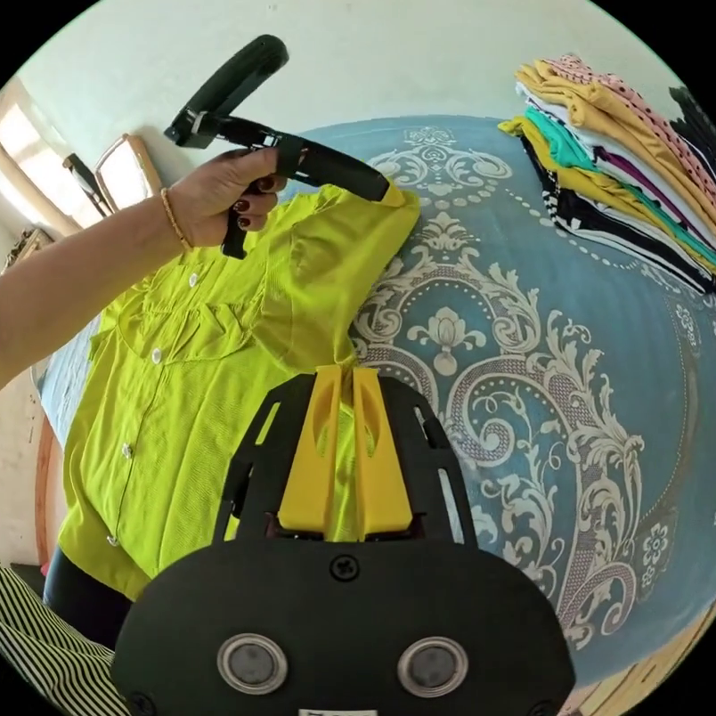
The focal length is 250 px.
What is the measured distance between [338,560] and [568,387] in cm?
23.6

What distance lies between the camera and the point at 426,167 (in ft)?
1.21

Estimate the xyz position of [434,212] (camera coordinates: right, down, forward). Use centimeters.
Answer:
(10.6, -20.1, 30.7)

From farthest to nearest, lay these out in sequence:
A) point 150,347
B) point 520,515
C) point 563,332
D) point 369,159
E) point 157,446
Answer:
point 369,159, point 150,347, point 157,446, point 563,332, point 520,515

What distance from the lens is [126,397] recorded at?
0.31 meters

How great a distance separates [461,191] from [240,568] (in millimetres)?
452

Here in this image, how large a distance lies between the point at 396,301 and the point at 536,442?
0.610 ft

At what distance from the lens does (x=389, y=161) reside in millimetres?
402

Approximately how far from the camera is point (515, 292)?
0.23m

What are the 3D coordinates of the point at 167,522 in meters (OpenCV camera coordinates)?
(-0.222, 0.188, 0.199)

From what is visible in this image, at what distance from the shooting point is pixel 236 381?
0.860ft

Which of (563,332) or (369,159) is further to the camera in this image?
(369,159)

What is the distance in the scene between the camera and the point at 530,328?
209 mm

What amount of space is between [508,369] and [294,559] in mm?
218

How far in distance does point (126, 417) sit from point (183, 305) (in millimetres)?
213

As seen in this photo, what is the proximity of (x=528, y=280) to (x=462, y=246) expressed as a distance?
0.281 feet

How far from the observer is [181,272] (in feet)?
1.34

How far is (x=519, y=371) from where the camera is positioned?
19.4 centimetres

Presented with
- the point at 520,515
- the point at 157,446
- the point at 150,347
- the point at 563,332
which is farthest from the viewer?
the point at 150,347

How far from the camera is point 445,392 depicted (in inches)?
8.03

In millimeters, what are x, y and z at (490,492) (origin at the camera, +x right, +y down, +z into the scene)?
(103, 100, 160)

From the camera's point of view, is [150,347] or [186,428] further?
[150,347]

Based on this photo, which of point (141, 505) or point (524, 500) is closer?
point (524, 500)
